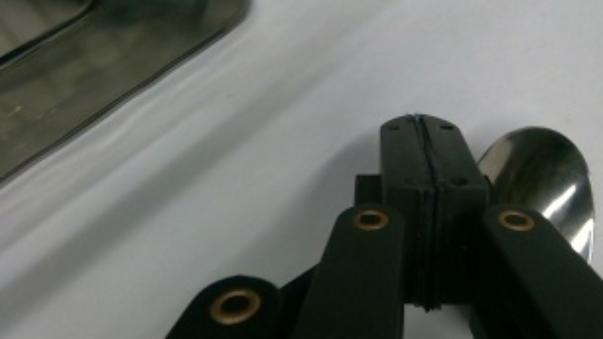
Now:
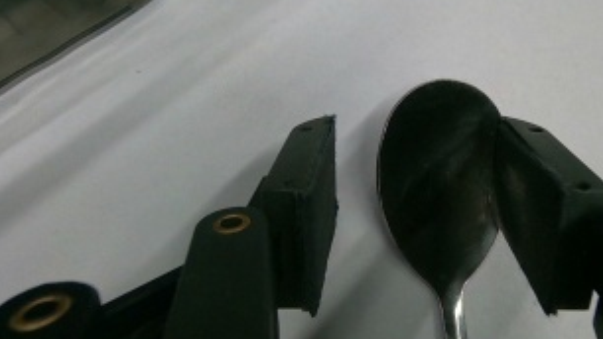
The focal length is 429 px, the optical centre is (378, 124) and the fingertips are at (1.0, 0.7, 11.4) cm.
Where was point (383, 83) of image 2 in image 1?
[476, 116]
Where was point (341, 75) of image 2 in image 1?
[431, 106]
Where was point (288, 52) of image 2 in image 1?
[376, 78]
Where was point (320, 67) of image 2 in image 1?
[409, 96]
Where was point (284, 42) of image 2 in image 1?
[373, 67]
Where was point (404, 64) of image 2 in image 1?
[501, 95]
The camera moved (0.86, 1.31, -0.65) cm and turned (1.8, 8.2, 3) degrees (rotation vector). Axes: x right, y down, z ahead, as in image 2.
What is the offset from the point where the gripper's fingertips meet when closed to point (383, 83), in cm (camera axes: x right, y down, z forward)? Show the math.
Match in image 1: (476, 116)
Lens distortion: small
With the camera's turn undone = (476, 116) rotated by (-1.8, -8.2, -3) degrees = (413, 126)
Shift in y = 126 − 83 = 43 px
Pixels from centre = 126 − 124 = 2 px
Depth = (focal length × move down − pixels from centre × move ahead) / shift = (429 × 1.31 − 2 × (-0.65)) / 43 = (561.99 − (-1.3)) / 43 = 563.29 / 43 = 13.1 cm
Right of the camera = (x − centre x) × depth / focal length = (383 − 378) × 13.1 / 429 = 0.2 cm
Down from the camera = (y − centre y) × depth / focal length = (83 − 124) × 13.1 / 429 = -1.3 cm
From the fingertips = (right, down, depth) − fingertips = (0.2, -1.3, 13.1) − (1.0, 0.7, 11.4) = (-0.8, -2.0, 1.7) cm
Would closing now pinch that exact spot? no
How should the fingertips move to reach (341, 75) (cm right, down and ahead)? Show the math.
Match in image 1: (431, 106)
Lens distortion: small
With the camera's turn undone = (431, 106) rotated by (-1.8, -8.2, -3) degrees = (369, 118)
Shift in y = 118 − 75 = 43 px
Pixels from centre = 118 − 124 = -6 px
Depth = (focal length × move down − pixels from centre × move ahead) / shift = (429 × 1.31 − (-6) × (-0.65)) / 43 = (561.99 − 3.9) / 43 = 558.09 / 43 = 13.0 cm
Right of the camera = (x − centre x) × depth / focal length = (341 − 378) × 13.0 / 429 = -1.1 cm
Down from the camera = (y − centre y) × depth / focal length = (75 − 124) × 13.0 / 429 = -1.5 cm
From the fingertips = (right, down, depth) − fingertips = (-1.1, -1.5, 13.0) − (1.0, 0.7, 11.4) = (-2.1, -2.2, 1.6) cm
Would closing now pinch that exact spot? no
